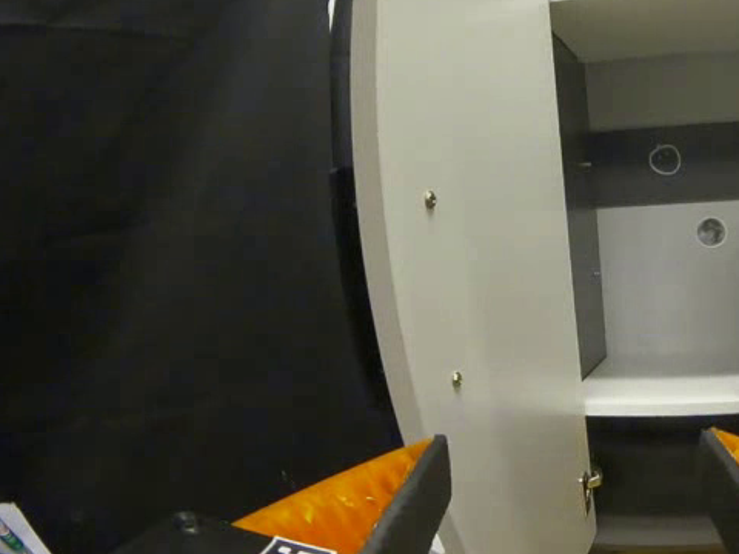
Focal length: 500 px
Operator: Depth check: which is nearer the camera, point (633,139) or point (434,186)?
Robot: point (434,186)
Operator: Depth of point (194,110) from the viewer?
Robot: 33.2 inches
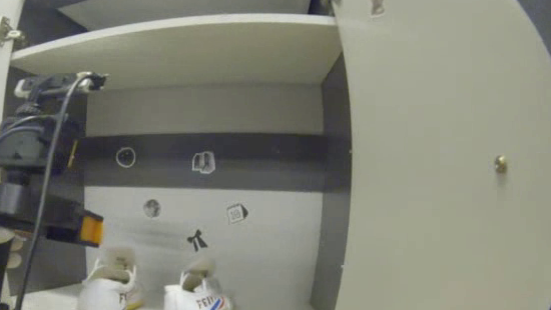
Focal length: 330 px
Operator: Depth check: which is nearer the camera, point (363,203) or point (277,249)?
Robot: point (363,203)
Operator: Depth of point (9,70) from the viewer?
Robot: 14.4 inches
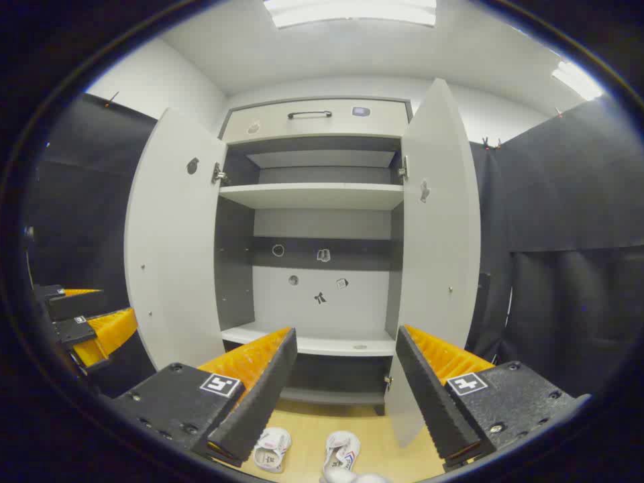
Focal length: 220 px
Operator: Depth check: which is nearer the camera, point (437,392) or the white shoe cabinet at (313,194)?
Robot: point (437,392)
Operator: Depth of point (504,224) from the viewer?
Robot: 34.5 inches
